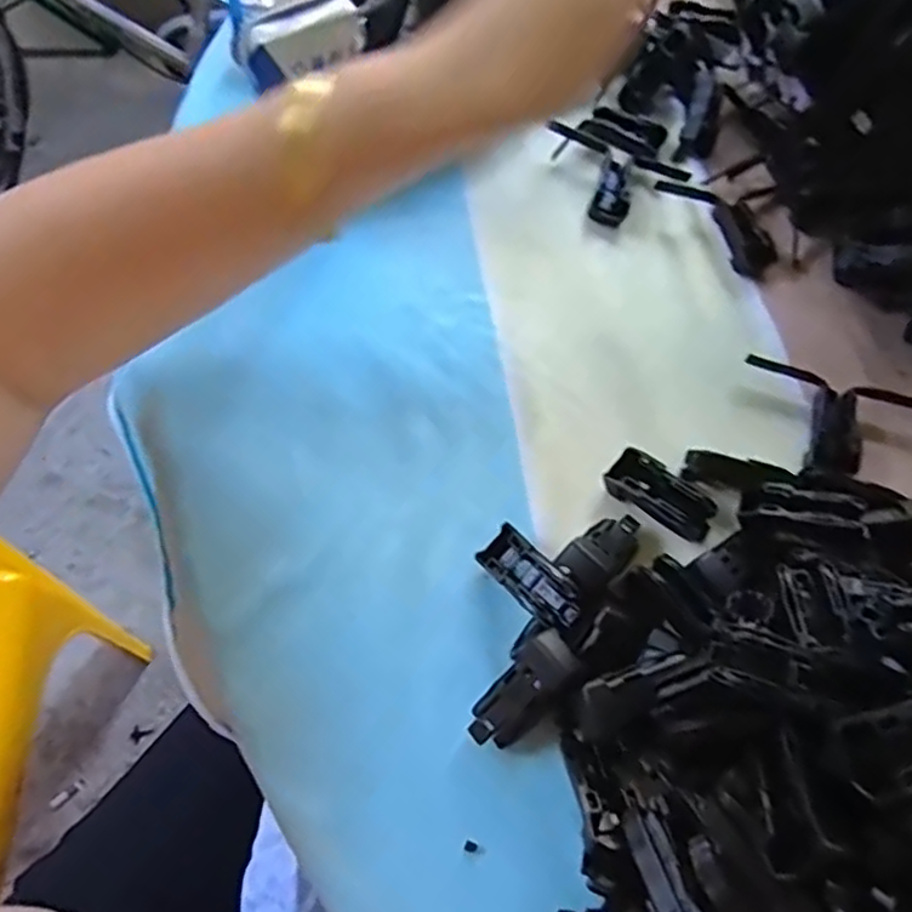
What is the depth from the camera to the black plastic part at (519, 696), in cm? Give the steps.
Opposite edges: (473, 739), (568, 646)
True size across the view ≈ 4.8 cm
Apparent size = √((568 - 473)² + (739 - 646)²) = 133 px
Focal length ≈ 740 px
Depth = focal length · true size / apparent size = 740 · 4.8 / 133 = 26.7 cm
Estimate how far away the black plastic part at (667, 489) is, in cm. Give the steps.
Opposite edges: (608, 469), (709, 529)
True size across the view ≈ 5.0 cm
Apparent size = √((709 - 608)² + (529 - 469)²) = 117 px
Depth = focal length · true size / apparent size = 740 · 5.0 / 117 = 31.6 cm
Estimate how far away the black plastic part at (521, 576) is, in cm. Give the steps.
Opposite edges: (490, 542), (576, 620)
True size across the view ≈ 4.6 cm
Apparent size = √((576 - 490)² + (620 - 542)²) = 116 px
Depth = focal length · true size / apparent size = 740 · 4.6 / 116 = 29.3 cm
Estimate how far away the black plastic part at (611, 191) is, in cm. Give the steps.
Opposite edges: (623, 164), (604, 226)
True size across the view ≈ 3.6 cm
Apparent size = √((623 - 604)² + (226 - 164)²) = 65 px
Depth = focal length · true size / apparent size = 740 · 3.6 / 65 = 41.0 cm
